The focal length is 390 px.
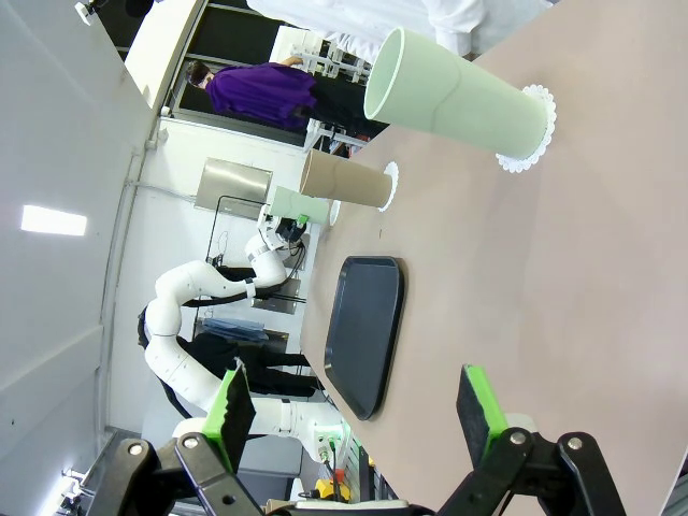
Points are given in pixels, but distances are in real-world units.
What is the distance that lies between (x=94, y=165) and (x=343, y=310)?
131.56 inches

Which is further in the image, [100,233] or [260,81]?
[100,233]

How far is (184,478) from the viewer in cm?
9.0

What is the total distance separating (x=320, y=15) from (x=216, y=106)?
196.0cm

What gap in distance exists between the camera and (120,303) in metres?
4.098

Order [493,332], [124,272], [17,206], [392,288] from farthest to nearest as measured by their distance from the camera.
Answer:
[124,272]
[17,206]
[392,288]
[493,332]

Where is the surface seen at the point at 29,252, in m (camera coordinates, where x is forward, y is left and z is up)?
(2.163, 2.314, 0.125)

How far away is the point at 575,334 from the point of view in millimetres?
254

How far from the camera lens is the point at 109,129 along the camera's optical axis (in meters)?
3.079

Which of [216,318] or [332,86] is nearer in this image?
[332,86]

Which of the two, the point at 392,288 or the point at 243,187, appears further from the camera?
the point at 243,187

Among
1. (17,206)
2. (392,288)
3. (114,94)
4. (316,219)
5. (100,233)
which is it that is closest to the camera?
(392,288)

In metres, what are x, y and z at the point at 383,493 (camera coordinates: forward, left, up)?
(0.759, -0.079, -0.495)

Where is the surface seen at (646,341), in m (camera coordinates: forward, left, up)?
(0.192, -0.189, -0.046)

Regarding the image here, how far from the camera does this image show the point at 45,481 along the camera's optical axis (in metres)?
2.396

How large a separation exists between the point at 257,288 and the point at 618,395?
1.126m

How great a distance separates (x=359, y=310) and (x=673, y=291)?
0.581 meters

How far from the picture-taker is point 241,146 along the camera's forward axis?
439.3 centimetres

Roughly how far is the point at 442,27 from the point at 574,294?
611 mm

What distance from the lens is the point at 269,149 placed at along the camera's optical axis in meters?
4.443

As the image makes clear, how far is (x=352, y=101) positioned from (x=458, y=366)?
90.24 inches

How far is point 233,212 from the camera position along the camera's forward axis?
434.7cm

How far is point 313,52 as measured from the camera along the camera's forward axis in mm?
3011
